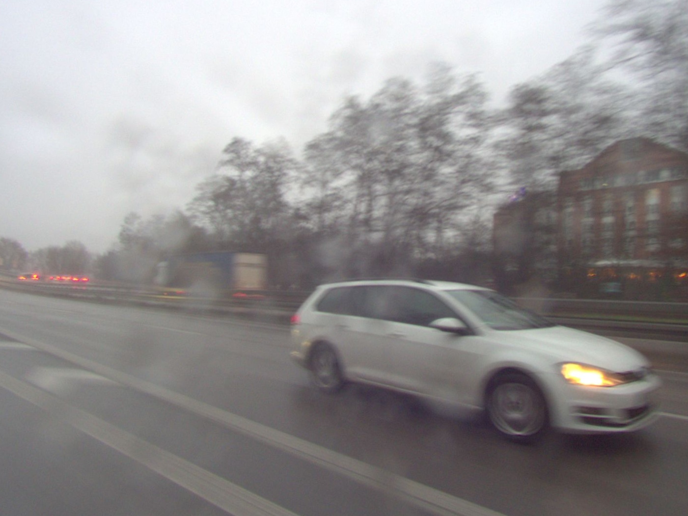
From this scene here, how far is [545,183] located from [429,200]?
881cm

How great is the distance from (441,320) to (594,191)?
87.4ft

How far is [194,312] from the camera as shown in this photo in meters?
23.1

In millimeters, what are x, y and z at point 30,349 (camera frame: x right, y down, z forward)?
(-6341, 1816, 10213)

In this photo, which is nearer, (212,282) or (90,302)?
(90,302)

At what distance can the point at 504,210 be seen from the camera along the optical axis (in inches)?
1268

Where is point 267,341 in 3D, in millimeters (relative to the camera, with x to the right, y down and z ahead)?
(-1879, 2007, 12137)

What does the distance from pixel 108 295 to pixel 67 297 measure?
10.4 metres

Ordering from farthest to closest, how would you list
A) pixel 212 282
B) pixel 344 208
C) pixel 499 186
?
pixel 344 208 → pixel 212 282 → pixel 499 186

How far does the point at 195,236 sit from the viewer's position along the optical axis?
7507 cm

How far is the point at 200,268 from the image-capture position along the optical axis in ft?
145

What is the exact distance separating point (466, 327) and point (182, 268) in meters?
44.5

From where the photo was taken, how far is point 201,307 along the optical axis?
2326 centimetres

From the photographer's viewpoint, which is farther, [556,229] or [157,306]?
[556,229]

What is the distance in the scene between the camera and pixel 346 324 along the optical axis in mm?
5919

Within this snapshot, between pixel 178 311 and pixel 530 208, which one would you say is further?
pixel 530 208

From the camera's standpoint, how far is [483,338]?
5.53 metres

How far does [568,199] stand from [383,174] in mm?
21132

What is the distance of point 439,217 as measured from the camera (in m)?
35.5

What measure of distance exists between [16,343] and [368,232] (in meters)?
36.5

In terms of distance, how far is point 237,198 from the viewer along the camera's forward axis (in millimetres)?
60847

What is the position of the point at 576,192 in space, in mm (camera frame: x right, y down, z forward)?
(13919, -3813, 28775)

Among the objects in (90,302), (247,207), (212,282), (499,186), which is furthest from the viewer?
(247,207)
